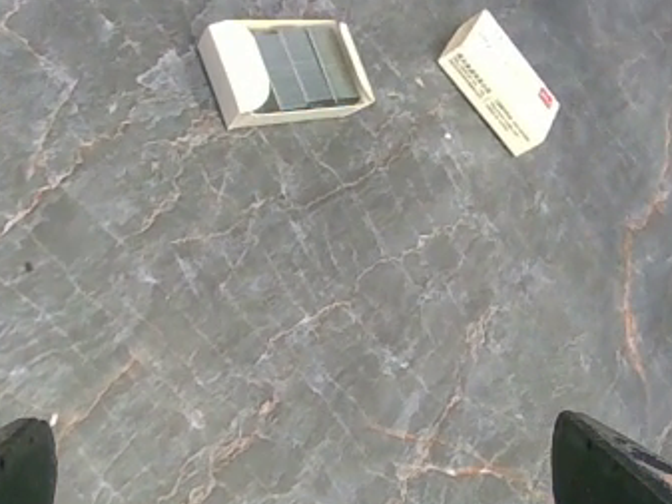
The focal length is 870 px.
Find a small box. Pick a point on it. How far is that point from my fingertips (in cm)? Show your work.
Where the fingertips would meet: at (299, 437), depth ~ 14.9 cm
Small box: at (481, 58), depth ~ 35.3 cm
Ahead = object depth - fingertip depth = 35.3 - 14.9 = 20.4 cm
Right of the fingertips ~ 7.2 cm
Down from the fingertips ~ -12.9 cm
Straight-line distance = sqrt(ahead**2 + right**2 + down**2) = sqrt(20.4**2 + 7.2**2 + (-12.9)**2) = 25.2 cm
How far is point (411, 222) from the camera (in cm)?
32.2
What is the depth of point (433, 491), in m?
0.293
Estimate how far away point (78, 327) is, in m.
0.227
